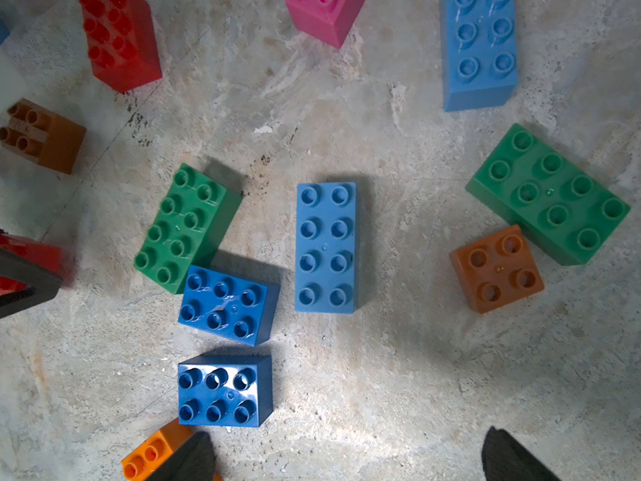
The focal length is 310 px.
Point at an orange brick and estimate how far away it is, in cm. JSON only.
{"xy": [494, 265], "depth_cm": 15.1}
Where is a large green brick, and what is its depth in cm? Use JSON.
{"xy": [533, 188], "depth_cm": 14.6}
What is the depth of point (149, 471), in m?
0.172
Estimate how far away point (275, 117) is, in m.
0.188
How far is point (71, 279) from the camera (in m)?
0.204
